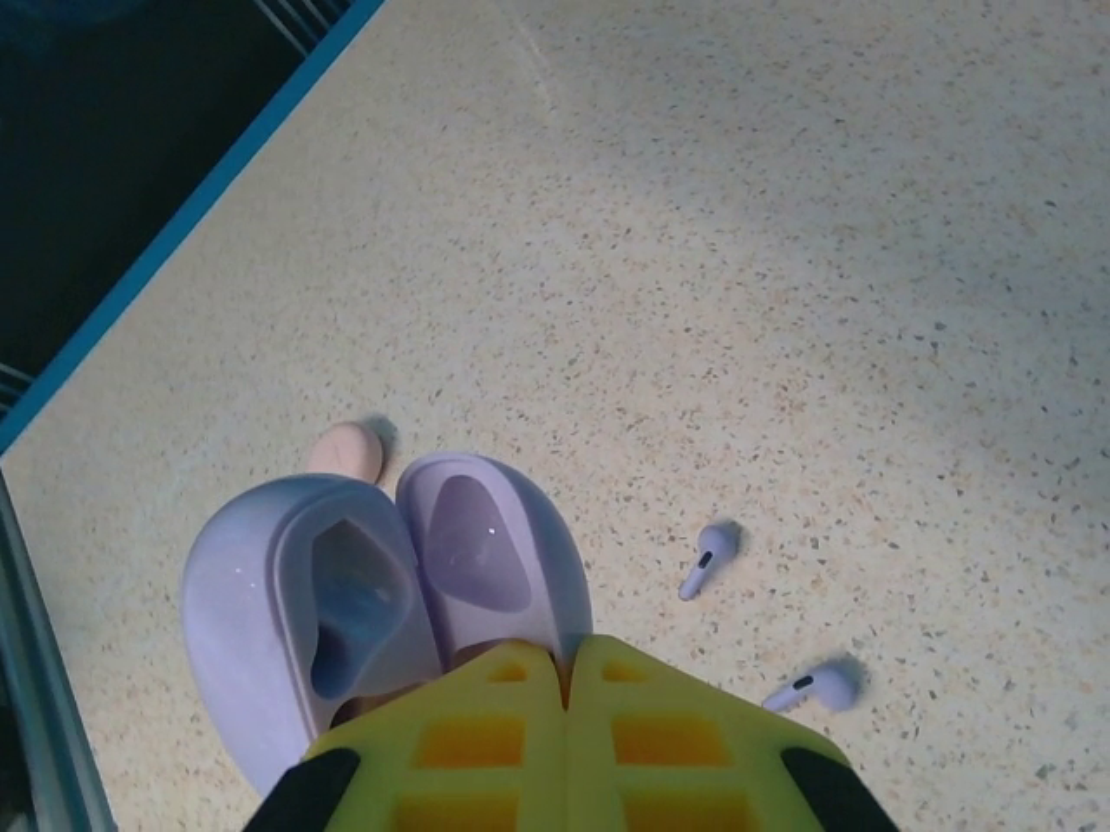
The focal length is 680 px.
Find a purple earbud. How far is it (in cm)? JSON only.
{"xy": [835, 683], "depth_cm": 23.5}
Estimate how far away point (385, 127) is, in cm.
54.8
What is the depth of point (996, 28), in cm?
32.9
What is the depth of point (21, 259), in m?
0.622
